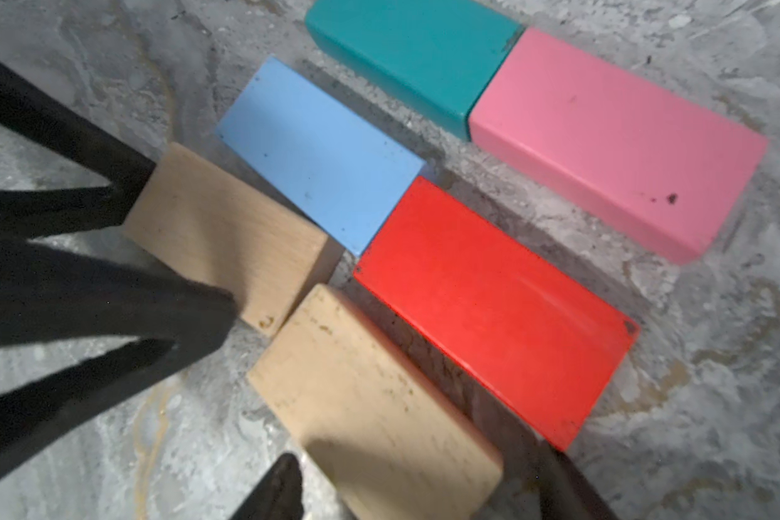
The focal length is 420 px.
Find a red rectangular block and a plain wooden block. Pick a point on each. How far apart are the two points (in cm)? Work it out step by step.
Red rectangular block: pixel (506, 315), depth ≈ 9.1 cm
Plain wooden block: pixel (406, 458), depth ≈ 8.8 cm
Gap in the image plane ≈ 3.5 cm
Depth gap = 9.1 − 8.8 = 0.3 cm
Distance = √(gap in the image plane² + depth gap²) = √(3.5² + 0.3²) = 3.5 cm
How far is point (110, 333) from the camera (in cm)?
7.5
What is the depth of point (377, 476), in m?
0.089
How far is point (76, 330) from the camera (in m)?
0.067
